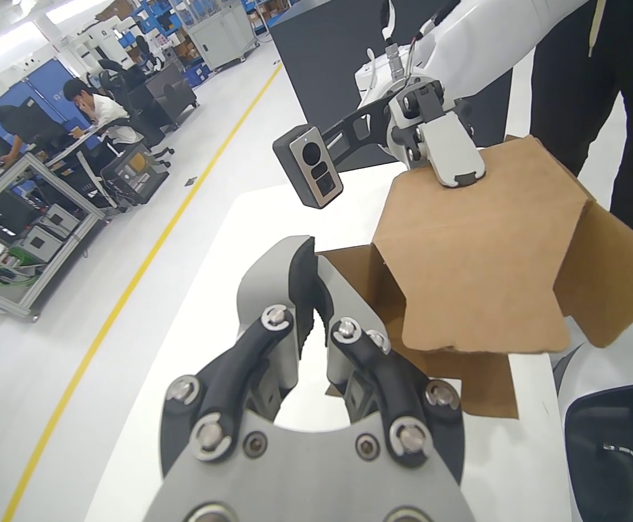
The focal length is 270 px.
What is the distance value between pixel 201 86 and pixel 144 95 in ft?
6.33

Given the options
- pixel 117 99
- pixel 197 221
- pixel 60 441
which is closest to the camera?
pixel 60 441

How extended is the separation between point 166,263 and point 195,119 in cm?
282.5

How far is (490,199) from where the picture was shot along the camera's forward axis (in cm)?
11.1

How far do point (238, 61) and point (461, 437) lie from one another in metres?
6.18

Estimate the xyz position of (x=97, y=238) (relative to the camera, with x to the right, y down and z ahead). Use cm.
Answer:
(-218.9, -22.1, 250.6)

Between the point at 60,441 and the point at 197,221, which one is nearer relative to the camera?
the point at 60,441

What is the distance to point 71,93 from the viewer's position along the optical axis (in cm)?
217.9

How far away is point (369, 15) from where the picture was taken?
751 millimetres

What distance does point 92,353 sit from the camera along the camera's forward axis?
1.53m

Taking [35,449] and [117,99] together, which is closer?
[35,449]

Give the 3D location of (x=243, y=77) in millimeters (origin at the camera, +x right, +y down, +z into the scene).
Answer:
(-1131, -2869, 3993)

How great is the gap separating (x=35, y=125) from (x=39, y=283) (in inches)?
53.34

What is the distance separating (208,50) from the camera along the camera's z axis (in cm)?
452.9

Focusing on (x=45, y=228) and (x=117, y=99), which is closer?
(x=45, y=228)

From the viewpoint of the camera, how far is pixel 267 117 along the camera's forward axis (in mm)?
2692

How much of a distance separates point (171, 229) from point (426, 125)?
2.27 m

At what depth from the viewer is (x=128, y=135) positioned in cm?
259.7

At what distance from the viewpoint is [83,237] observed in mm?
2559

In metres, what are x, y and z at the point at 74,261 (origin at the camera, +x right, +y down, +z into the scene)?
(-2.346, 0.006, 2.405)

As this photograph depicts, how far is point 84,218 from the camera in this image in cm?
247.5

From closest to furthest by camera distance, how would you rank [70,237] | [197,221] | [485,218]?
1. [485,218]
2. [197,221]
3. [70,237]

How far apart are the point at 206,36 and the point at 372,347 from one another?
614.6cm
